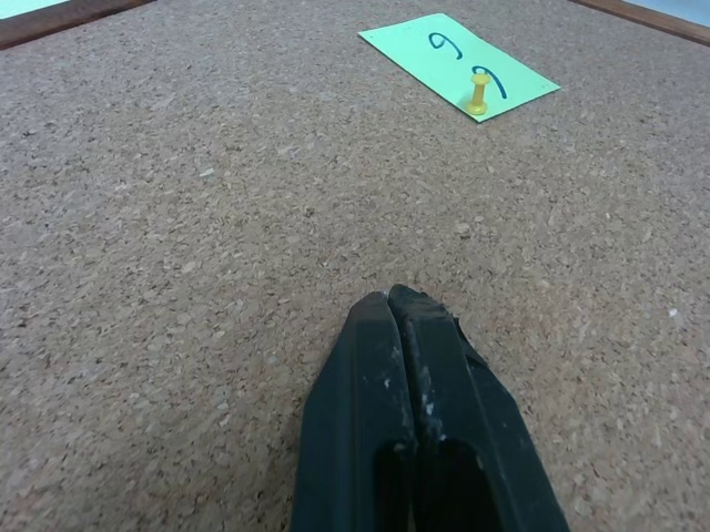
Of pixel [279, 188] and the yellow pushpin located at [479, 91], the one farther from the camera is the yellow pushpin located at [479, 91].
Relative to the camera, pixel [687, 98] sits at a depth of 7.2 inches.
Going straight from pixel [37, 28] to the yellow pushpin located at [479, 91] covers 6.9 inches.
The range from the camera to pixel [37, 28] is 6.8 inches.
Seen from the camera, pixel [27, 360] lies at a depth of 3.6 inches.
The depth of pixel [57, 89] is 5.9 inches.
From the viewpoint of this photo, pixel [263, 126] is 5.7 inches away.
